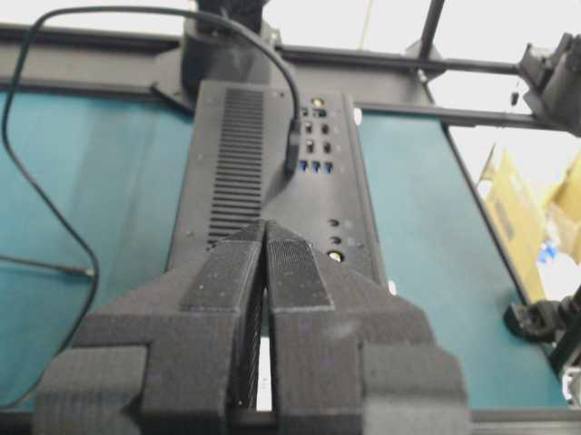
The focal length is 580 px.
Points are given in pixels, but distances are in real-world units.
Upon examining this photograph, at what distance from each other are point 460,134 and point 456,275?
30.4 cm

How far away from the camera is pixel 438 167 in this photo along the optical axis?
2.480ft

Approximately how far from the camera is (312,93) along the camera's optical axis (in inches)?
18.11

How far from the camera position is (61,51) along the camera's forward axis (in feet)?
2.881

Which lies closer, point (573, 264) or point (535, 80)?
point (535, 80)

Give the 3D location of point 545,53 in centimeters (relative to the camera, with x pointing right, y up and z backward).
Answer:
(44.0, 26.6, -95.2)

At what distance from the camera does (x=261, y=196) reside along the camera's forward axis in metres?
0.360

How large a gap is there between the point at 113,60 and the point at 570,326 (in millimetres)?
708

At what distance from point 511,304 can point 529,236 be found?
3.568 feet

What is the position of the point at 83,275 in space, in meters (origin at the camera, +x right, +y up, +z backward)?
(-0.187, -0.059, -0.554)

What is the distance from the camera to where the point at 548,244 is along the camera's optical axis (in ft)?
5.593

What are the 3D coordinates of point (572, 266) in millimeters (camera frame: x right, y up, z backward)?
(834, -152, -1638)

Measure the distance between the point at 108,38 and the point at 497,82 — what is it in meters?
0.647

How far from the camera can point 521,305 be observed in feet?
1.893

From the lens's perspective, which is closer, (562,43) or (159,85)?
(159,85)

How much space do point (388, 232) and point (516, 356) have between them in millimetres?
186

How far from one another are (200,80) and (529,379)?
0.529 metres

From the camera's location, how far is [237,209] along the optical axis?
0.348 metres

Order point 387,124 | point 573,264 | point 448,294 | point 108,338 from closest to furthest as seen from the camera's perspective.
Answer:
point 108,338, point 448,294, point 387,124, point 573,264

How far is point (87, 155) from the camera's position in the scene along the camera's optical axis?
69.3 centimetres

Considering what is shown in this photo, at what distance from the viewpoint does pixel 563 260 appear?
1644mm

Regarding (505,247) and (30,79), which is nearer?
(505,247)

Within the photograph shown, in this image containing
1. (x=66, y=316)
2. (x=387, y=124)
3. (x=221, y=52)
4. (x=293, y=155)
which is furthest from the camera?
(x=387, y=124)
